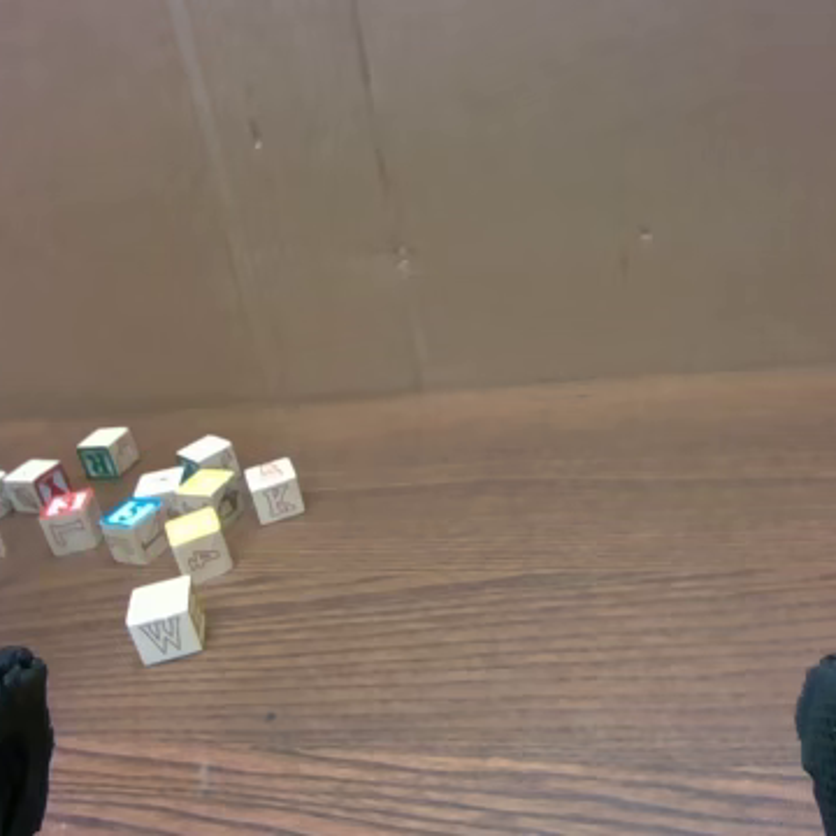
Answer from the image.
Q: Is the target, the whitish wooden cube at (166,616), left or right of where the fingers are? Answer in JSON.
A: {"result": "left"}
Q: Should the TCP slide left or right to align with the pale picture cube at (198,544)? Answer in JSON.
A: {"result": "left"}
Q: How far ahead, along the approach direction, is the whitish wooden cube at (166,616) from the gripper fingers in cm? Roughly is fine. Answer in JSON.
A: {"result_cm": 23}
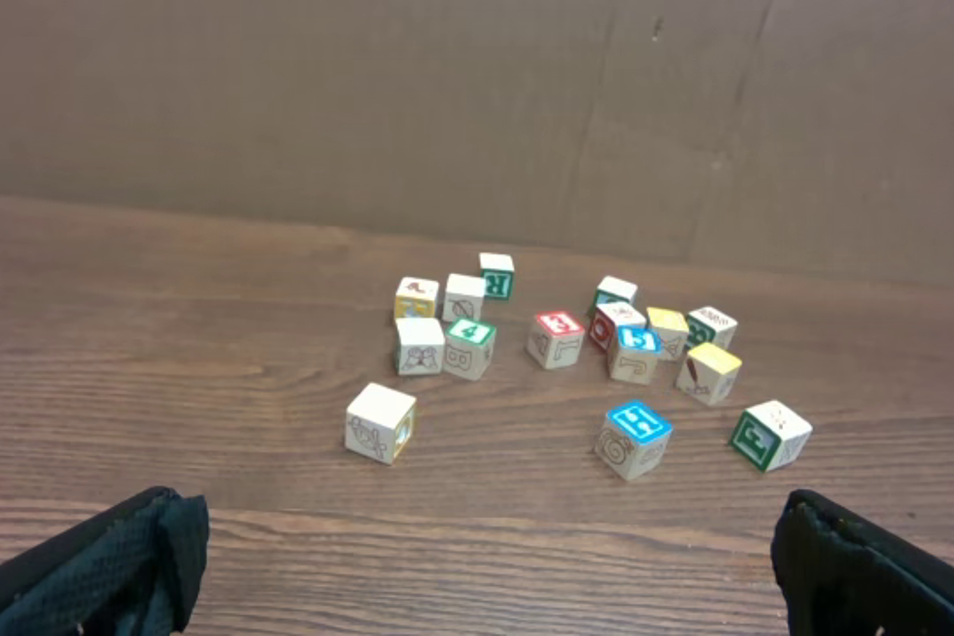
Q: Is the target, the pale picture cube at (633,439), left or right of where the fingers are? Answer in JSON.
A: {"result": "right"}
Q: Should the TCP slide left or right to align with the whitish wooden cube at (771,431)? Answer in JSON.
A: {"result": "right"}
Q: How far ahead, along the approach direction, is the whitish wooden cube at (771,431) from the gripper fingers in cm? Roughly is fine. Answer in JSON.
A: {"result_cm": 22}
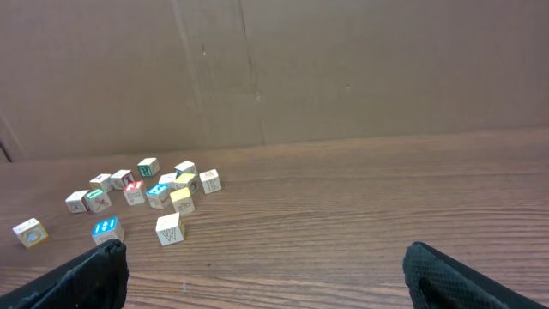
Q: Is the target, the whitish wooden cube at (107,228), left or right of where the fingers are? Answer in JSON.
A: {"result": "left"}
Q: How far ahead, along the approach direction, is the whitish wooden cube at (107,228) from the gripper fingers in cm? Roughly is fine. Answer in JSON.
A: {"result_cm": 24}
